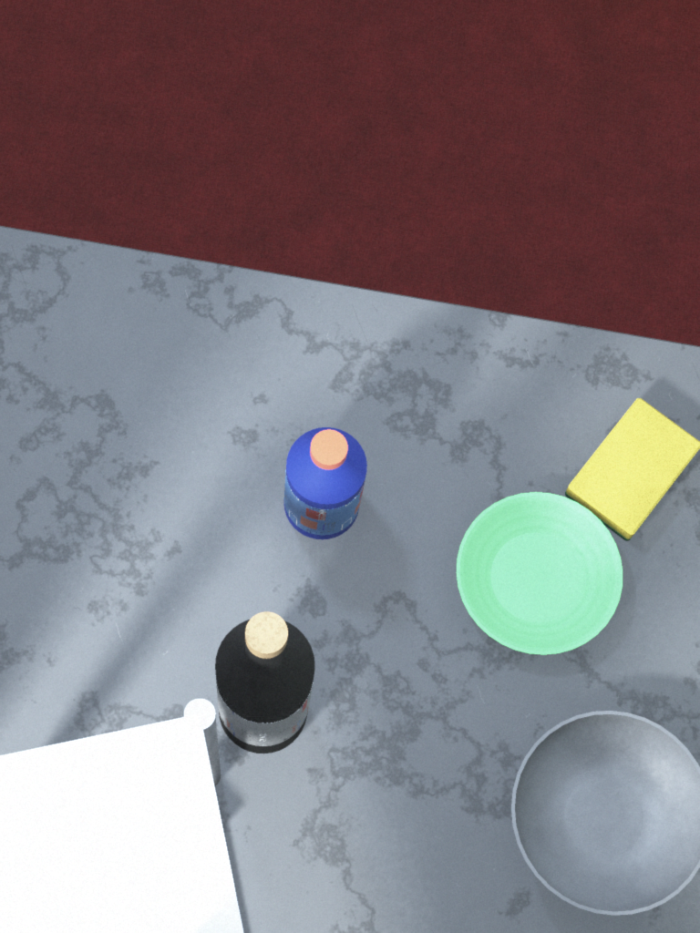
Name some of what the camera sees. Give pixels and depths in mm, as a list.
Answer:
- bowl (609, 813): 1607 mm
- plate (540, 573): 1667 mm

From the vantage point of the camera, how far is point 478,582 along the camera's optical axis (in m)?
1.655

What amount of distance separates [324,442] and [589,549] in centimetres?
28.5

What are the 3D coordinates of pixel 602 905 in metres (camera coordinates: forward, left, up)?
(1.559, -0.208, -0.360)

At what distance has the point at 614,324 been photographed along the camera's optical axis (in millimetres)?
2712

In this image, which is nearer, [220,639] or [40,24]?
[220,639]

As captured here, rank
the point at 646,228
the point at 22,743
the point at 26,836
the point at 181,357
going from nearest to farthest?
the point at 26,836 → the point at 22,743 → the point at 181,357 → the point at 646,228

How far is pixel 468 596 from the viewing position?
1642 millimetres

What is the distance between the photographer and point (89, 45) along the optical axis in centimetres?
280.3

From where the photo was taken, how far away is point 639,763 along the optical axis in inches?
63.60

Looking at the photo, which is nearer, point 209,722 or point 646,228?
point 209,722

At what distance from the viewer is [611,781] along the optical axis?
1615 mm

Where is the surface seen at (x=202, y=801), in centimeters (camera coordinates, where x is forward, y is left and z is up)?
(130.6, 10.1, -23.0)

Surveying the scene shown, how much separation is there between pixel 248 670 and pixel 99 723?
0.264 metres

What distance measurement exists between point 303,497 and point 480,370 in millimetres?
251

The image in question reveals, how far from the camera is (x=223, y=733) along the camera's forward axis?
5.296ft

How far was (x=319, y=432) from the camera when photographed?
1.532 m

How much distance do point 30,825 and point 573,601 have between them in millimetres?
566
